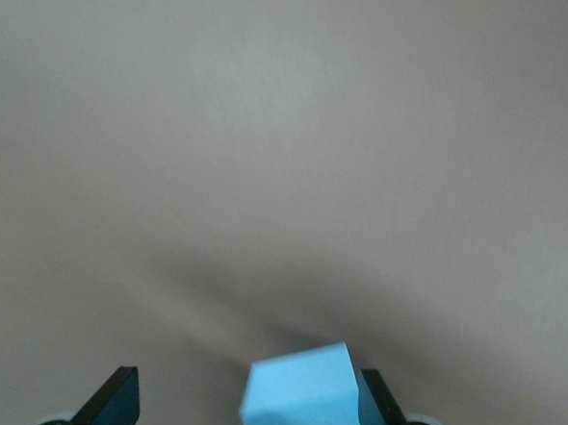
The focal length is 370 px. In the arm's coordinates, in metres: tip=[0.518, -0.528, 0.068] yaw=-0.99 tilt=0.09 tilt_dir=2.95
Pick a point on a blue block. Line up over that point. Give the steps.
Blue block: pixel (303, 404)
Going straight down, the gripper lands at: (265, 312)
Error right in the image ~ 0.023 m
Error up in the image ~ -0.013 m
Image right, in the arm's axes = (cos(yaw), sin(yaw)) = (cos(-0.99), sin(-0.99)) = (0.549, -0.836)
Image up, in the arm's axes = (-sin(yaw), cos(yaw)) = (0.836, 0.549)
Move = error right * image right + error up * image up = 0.023 * (0.549, -0.836) + (-0.013) * (0.836, 0.549) = (0.002, -0.026) m
Target = tip + move = (0.518, -0.528) + (0.002, -0.026) = (0.520, -0.554) m
Length of the move = sqrt(0.002**2 + (-0.026)**2) = 0.026 m
Lined up already (within 0.02 m)? 0.026 >= 0.02, so no
